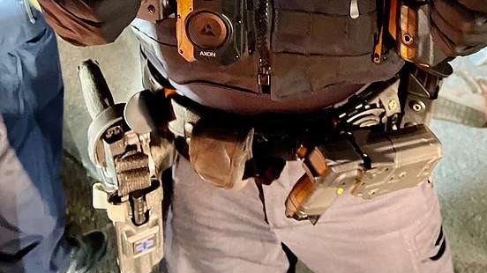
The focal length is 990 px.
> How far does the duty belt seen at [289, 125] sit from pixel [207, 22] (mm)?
186
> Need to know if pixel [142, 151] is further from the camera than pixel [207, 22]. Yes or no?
Yes.
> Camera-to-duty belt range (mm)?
1183
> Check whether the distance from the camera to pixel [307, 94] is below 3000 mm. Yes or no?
Yes.
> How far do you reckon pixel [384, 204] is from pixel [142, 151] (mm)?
307
